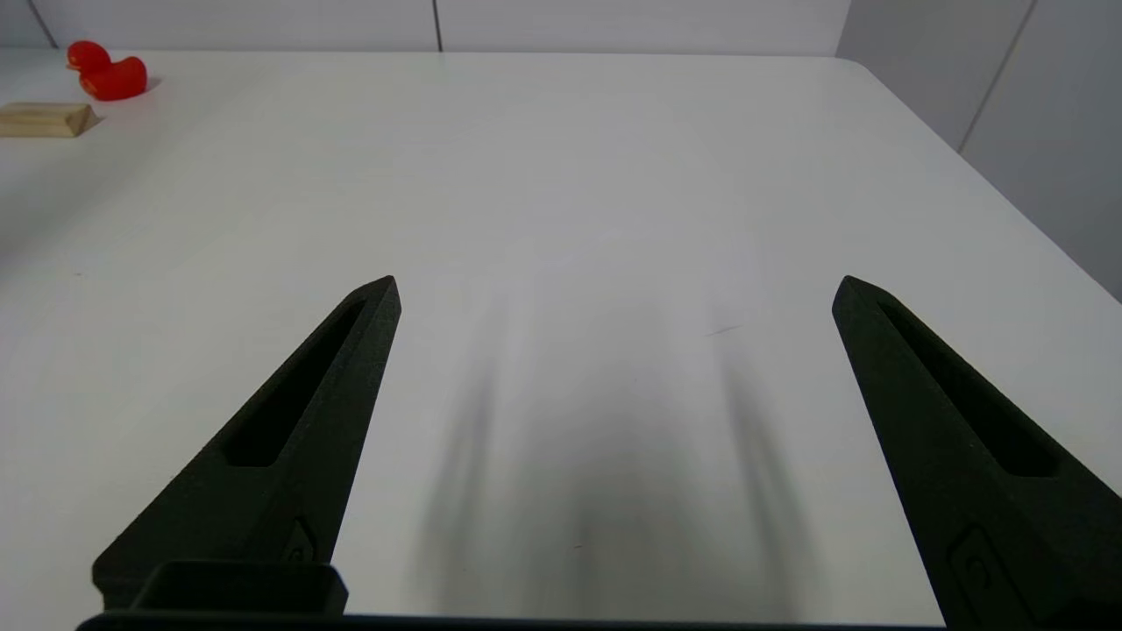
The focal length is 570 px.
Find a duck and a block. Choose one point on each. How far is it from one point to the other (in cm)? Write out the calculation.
Duck: at (105, 73), depth ≈ 44.5 cm
Block: at (44, 118), depth ≈ 40.7 cm
Offset across the image ≈ 5.2 cm
Depth offset = 44.5 - 40.7 = 3.8 cm
Distance = √(offset across the image² + depth offset²) = √(5.2² + 3.8²) = 6.4 cm
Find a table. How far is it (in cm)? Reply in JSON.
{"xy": [562, 174], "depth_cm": 38.9}
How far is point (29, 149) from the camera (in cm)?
39.9
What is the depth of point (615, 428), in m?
0.24
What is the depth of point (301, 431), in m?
0.09
